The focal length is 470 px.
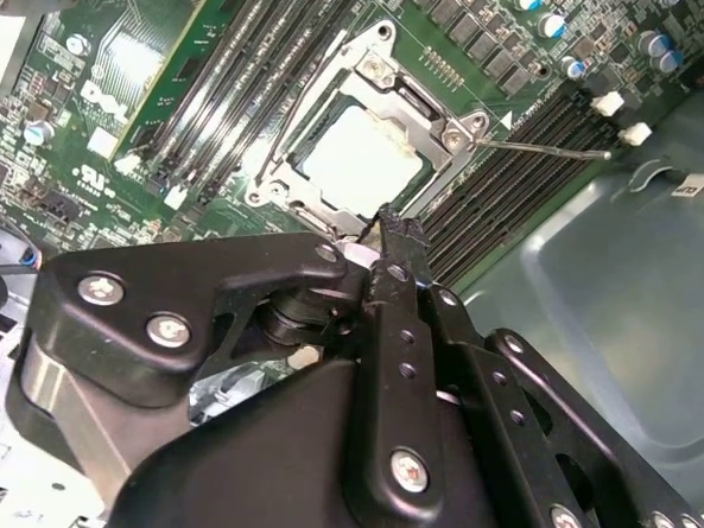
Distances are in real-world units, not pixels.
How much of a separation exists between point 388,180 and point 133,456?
0.172 meters

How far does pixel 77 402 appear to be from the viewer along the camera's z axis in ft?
0.216

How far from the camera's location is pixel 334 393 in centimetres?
7.9

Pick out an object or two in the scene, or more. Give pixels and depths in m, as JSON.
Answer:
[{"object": "thin locking lever", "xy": [539, 147], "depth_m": 0.208}, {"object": "cpu cover", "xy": [399, 95], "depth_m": 0.196}]

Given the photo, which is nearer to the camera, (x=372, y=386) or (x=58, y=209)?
(x=372, y=386)

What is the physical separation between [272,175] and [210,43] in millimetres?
59

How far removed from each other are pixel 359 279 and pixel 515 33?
0.134 m

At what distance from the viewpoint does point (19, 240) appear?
24.9 centimetres

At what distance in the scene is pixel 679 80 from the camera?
19.8cm

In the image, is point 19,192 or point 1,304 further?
point 1,304

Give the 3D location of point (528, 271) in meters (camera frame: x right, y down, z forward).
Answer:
(0.087, 0.004, 0.229)

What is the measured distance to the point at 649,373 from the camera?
0.511 ft

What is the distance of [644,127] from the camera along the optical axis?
0.191m

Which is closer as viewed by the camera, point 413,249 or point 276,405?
point 276,405

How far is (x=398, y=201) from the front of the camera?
222mm

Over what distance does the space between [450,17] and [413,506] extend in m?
0.181

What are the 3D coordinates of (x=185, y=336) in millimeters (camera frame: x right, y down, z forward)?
(-25, 11, 70)

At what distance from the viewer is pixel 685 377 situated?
0.146 m
